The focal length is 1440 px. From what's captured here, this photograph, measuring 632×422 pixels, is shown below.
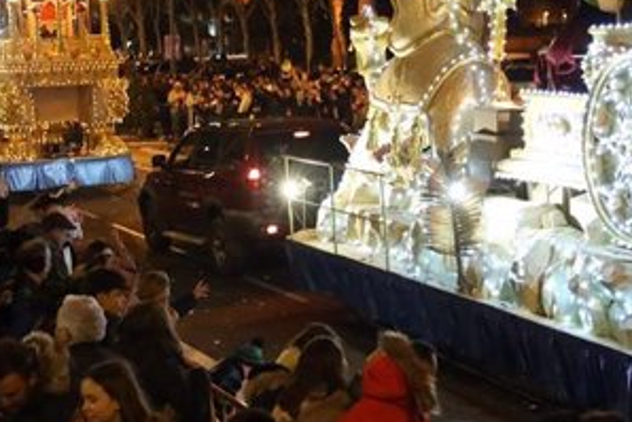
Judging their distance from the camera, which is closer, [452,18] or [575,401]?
[575,401]

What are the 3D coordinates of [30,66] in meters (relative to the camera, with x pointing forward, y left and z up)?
(24.66, 4.91, 2.48)

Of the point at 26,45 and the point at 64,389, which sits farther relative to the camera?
the point at 26,45

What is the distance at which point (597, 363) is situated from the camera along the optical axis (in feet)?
32.1

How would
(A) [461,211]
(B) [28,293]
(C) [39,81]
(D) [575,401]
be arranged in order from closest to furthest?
1. (B) [28,293]
2. (D) [575,401]
3. (A) [461,211]
4. (C) [39,81]

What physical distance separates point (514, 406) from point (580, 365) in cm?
81

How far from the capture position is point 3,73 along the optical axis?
81.5 feet

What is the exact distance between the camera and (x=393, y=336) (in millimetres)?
6021

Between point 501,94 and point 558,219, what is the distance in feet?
6.16

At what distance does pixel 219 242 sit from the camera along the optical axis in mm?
16242

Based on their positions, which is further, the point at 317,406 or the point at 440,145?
the point at 440,145

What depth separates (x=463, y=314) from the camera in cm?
1155

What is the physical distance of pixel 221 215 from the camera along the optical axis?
16229mm

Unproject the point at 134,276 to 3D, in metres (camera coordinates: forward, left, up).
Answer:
(8.45, 1.06, -0.38)

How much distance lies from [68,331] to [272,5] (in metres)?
50.5

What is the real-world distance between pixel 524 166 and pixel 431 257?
3.94ft

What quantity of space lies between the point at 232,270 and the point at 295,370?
32.9 ft

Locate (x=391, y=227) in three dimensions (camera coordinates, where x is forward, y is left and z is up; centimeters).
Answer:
(1314, -68, -15)

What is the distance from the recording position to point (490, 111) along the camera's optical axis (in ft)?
41.9

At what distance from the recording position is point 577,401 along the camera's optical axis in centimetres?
1017

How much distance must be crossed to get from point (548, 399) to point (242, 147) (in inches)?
255

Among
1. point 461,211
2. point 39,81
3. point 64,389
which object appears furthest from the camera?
point 39,81

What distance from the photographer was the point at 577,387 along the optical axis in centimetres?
1009
